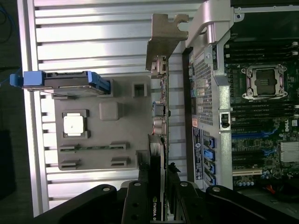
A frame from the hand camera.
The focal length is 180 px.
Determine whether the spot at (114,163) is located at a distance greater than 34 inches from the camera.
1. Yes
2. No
2
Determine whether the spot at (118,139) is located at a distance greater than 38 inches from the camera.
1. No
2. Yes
1
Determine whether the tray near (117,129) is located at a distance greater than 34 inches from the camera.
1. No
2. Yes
1
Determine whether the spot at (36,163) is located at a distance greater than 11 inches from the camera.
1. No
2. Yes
2
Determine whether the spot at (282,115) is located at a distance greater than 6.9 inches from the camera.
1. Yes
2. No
1
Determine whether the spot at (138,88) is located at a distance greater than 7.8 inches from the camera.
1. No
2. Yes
2
